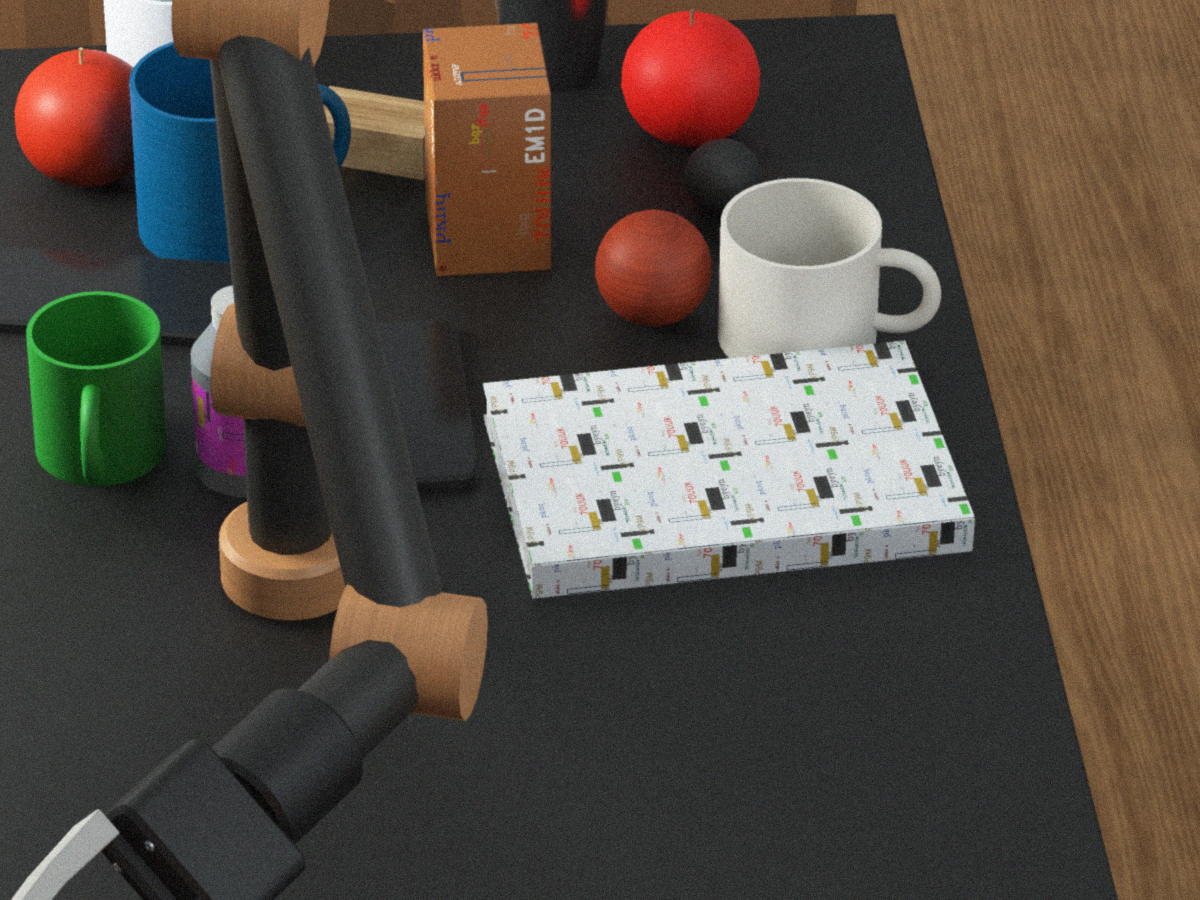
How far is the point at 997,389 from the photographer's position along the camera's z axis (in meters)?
3.769

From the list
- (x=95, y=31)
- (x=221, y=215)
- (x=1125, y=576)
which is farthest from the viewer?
(x=1125, y=576)

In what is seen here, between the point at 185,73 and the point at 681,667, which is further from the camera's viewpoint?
the point at 185,73

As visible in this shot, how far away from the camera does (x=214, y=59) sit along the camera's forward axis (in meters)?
2.333

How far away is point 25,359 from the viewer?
9.007ft

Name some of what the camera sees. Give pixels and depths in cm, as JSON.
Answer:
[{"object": "ball", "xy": [653, 268], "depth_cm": 273.0}]

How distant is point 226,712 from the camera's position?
8.200 ft

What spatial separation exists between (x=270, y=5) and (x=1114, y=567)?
4.693ft

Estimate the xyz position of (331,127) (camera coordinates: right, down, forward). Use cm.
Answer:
(-16.0, -19.3, 289.0)

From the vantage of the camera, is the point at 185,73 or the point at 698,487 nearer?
the point at 698,487

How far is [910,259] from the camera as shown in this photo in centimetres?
271.3

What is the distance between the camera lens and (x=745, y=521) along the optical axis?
2593 millimetres

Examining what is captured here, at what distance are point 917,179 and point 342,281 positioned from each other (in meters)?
0.685

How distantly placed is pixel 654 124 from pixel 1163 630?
812 mm

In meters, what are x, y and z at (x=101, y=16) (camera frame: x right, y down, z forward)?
(-0.337, -0.293, 3.266)

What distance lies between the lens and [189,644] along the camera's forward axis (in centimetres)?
254.3

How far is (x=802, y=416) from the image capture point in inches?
105.07

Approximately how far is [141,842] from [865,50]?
1017 millimetres
